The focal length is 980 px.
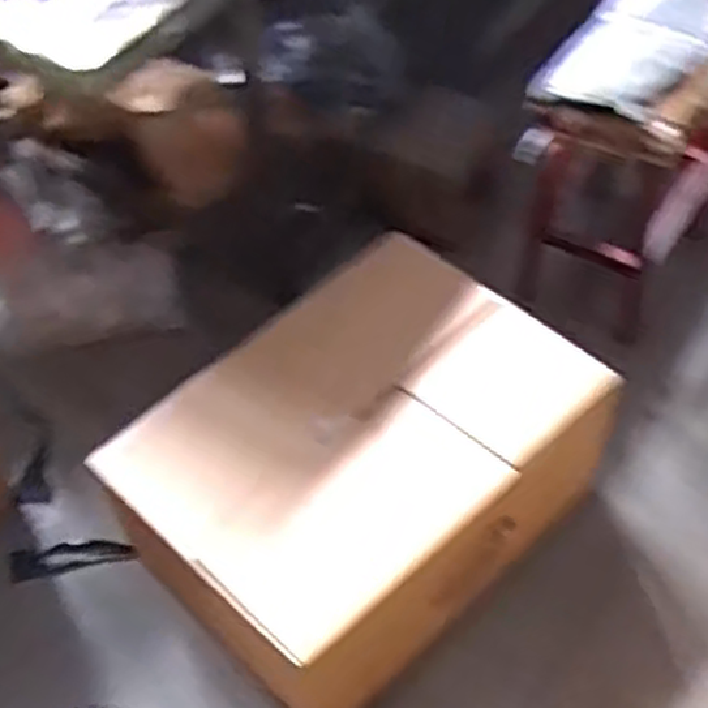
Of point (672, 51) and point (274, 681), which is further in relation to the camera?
point (672, 51)

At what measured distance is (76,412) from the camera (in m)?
1.816

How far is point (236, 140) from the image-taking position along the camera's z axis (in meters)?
2.087

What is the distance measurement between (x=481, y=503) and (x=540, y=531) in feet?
0.645

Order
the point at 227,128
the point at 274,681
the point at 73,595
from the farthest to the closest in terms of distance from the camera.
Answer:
the point at 227,128 > the point at 73,595 > the point at 274,681

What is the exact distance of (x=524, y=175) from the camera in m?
1.892

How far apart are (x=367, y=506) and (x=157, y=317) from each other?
920mm

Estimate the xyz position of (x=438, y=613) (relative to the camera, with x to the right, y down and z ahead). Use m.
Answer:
(0.126, 0.385, 1.416)

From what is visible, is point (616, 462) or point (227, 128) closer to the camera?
point (616, 462)

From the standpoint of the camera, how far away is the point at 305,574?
129.0 centimetres

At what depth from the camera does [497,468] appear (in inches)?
54.49

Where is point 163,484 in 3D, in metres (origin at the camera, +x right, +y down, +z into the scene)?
(-0.267, 0.185, 1.367)

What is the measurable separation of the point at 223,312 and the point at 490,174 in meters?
0.643

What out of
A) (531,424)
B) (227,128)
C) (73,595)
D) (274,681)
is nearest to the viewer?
(274,681)

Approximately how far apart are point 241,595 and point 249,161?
1122 millimetres

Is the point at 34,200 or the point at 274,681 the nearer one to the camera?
the point at 274,681

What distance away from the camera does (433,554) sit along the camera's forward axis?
1.331m

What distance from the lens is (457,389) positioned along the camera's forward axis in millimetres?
1463

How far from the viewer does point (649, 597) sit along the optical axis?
1.484 meters

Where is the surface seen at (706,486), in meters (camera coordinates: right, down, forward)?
(0.621, 0.236, 1.711)

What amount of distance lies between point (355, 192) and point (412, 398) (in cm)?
64.6

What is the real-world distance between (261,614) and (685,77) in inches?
40.56

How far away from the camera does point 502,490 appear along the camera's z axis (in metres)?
1.379
